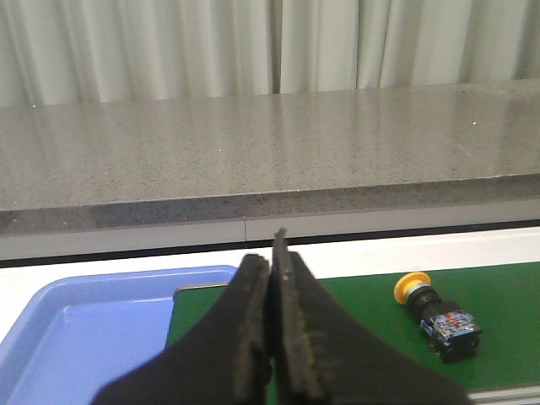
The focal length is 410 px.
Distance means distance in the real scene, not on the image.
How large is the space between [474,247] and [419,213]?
0.296 ft

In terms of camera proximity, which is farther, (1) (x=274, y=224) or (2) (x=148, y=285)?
(1) (x=274, y=224)

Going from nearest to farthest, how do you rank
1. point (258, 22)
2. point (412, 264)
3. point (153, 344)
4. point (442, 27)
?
point (153, 344), point (412, 264), point (258, 22), point (442, 27)

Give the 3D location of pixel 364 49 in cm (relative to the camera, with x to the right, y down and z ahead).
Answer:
(27.4, -39.1, 121.1)

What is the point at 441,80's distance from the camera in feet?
4.128

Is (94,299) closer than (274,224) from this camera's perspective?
Yes

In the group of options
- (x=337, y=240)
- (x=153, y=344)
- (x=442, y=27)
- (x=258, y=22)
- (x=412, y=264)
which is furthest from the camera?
(x=442, y=27)

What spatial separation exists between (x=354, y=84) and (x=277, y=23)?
292 millimetres

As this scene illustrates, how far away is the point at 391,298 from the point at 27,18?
3.607 ft

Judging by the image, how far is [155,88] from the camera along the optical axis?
116.3cm

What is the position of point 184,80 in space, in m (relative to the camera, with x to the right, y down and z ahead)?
(-0.249, -0.297, 1.195)

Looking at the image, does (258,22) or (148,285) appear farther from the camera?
(258,22)

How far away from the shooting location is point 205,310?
0.416m

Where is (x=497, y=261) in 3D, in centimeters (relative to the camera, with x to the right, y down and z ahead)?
(31.8, 10.9, 58.6)

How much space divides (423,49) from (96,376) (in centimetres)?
118.2

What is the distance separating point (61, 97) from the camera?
115.6 centimetres

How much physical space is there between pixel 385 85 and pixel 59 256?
3.267 ft

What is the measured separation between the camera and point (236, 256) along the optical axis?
622 millimetres

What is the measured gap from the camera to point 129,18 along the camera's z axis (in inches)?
43.44

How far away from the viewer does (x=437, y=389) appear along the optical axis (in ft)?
0.197

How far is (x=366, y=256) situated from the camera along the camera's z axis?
614mm

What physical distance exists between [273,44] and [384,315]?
3.126 feet

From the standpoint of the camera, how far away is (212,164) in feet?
2.332
